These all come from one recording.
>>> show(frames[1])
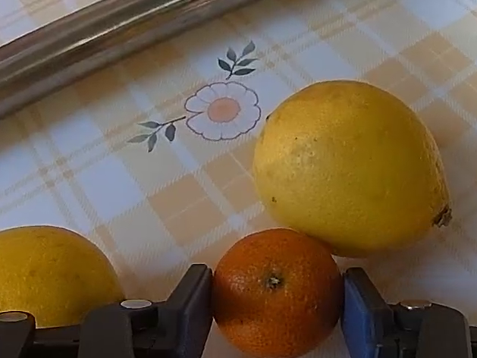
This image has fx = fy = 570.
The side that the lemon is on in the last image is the right.
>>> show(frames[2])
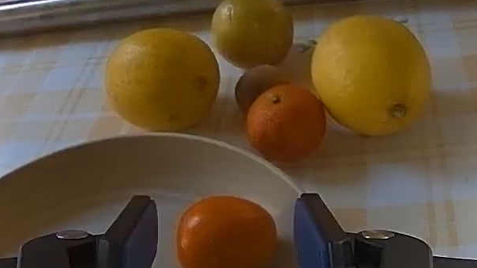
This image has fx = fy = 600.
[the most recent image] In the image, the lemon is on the right.
